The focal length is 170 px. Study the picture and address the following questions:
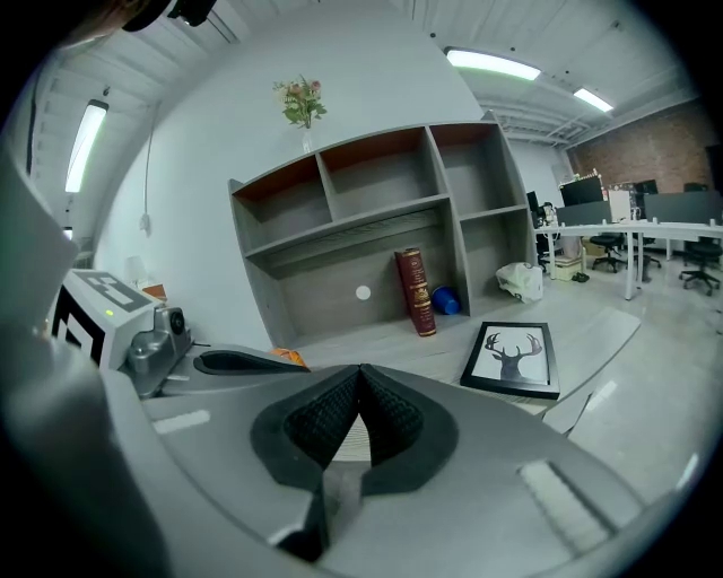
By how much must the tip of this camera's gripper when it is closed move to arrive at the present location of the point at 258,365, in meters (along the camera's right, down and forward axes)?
(-0.077, 0.013, 0.011)

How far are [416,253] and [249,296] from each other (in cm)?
64.9

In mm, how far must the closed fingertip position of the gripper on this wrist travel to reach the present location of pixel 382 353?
315

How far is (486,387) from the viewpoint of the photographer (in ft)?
0.66

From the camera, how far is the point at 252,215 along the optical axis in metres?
0.52

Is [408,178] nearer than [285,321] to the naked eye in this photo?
Yes

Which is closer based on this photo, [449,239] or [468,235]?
[449,239]

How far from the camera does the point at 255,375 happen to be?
0.10 m

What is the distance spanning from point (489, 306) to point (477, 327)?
0.445 ft

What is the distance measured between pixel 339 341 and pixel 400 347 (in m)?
0.20

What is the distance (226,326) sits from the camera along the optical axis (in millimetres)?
670

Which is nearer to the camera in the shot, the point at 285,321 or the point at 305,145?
the point at 305,145

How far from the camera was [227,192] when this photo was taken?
556 millimetres

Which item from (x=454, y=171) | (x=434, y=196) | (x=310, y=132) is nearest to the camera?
(x=434, y=196)

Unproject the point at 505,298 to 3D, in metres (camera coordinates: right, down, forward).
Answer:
(0.459, 0.048, 0.450)

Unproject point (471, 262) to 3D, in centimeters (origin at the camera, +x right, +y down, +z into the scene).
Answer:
(37.9, -7.3, 52.8)

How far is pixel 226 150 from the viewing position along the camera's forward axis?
0.52 meters

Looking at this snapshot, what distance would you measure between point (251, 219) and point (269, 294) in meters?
0.27

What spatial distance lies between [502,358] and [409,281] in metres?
0.25

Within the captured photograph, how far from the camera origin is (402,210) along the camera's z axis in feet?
1.43

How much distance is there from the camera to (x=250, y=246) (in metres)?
0.49

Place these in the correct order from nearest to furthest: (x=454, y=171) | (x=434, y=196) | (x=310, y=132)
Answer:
(x=434, y=196) → (x=310, y=132) → (x=454, y=171)

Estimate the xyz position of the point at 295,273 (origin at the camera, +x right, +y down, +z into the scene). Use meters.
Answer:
(-0.240, -0.036, 0.593)

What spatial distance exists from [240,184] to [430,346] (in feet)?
2.49

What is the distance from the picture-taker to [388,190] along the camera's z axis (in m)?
0.51

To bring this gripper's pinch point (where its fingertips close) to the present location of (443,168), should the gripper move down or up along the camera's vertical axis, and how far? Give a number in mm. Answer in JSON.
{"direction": "up", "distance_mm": 350}

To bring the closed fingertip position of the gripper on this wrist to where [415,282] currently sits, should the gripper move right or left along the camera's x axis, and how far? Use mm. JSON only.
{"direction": "right", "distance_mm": 131}
